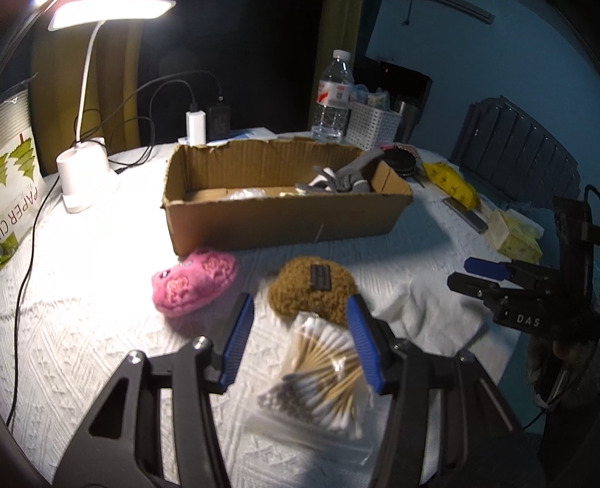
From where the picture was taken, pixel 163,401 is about 10.7cm away.
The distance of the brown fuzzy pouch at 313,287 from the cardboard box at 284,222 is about 6.8cm.
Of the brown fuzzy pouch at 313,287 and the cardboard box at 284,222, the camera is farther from the cardboard box.
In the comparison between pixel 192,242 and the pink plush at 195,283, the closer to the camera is the pink plush at 195,283.
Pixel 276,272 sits 21.1cm from the camera.
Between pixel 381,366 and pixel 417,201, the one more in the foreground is pixel 381,366.
